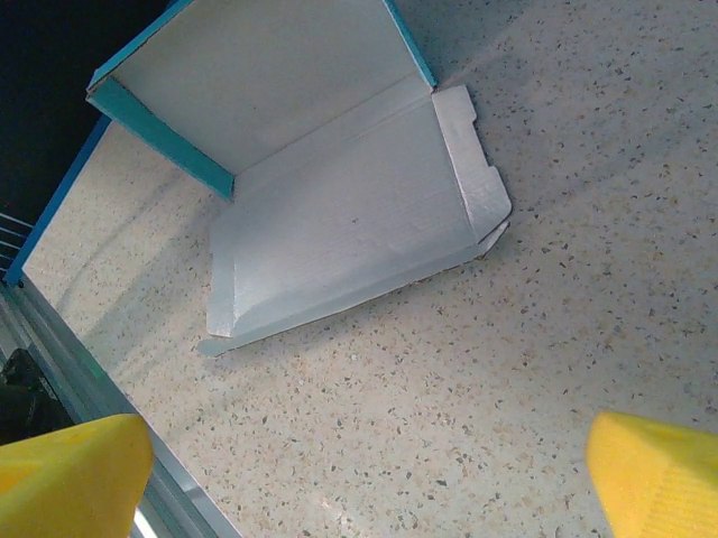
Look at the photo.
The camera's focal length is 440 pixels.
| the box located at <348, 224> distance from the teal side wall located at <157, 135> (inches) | 6.4 |
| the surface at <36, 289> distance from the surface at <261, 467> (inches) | 17.6 |
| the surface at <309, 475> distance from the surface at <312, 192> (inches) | 7.9 |
